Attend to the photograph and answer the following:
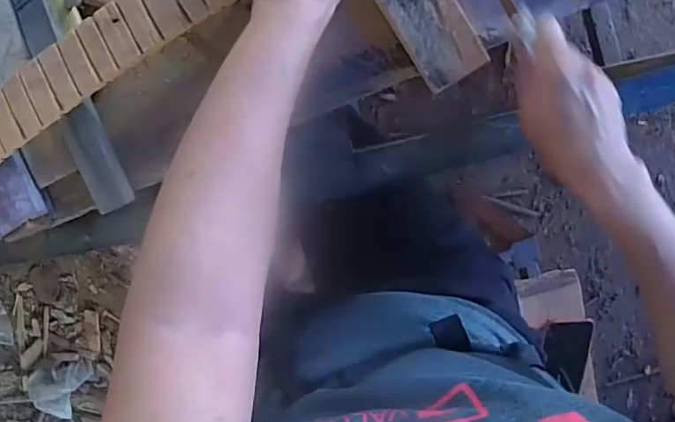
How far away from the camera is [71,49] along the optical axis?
353mm

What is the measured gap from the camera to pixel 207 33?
0.409m

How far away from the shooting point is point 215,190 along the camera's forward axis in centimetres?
27.0

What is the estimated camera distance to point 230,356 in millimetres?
264

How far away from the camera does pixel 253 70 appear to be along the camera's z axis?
29.4 centimetres

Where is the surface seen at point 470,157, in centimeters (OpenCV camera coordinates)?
(10.9, -4.3, 43.6)

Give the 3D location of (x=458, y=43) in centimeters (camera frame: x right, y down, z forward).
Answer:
(9.1, -12.3, 38.4)

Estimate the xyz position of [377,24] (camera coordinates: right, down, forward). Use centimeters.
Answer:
(3.1, -14.5, 40.5)

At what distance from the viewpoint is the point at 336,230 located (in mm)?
504

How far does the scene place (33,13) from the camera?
37.3cm

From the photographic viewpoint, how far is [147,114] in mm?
423

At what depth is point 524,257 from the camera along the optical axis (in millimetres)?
686
